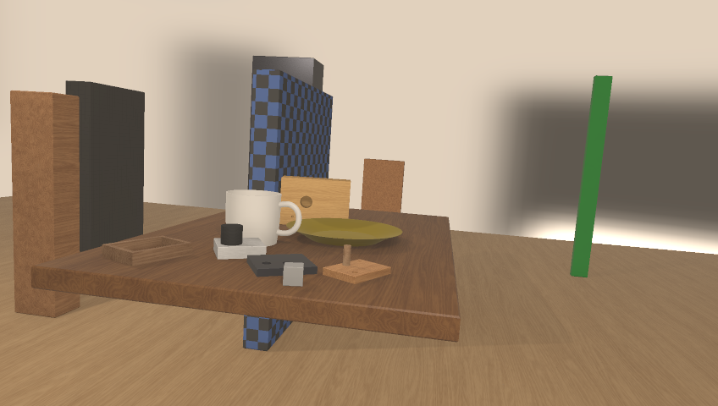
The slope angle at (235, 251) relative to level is 88 deg.
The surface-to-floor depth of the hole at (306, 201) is 0.02 metres.
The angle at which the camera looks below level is 7 deg.
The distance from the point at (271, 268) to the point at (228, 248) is 0.11 metres.
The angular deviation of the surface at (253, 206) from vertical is 0 deg.
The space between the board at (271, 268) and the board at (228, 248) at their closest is 0.02 metres.
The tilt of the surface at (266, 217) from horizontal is 88 deg.
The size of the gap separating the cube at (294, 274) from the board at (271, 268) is 0.02 metres.
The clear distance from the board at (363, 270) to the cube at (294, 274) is 0.04 metres.
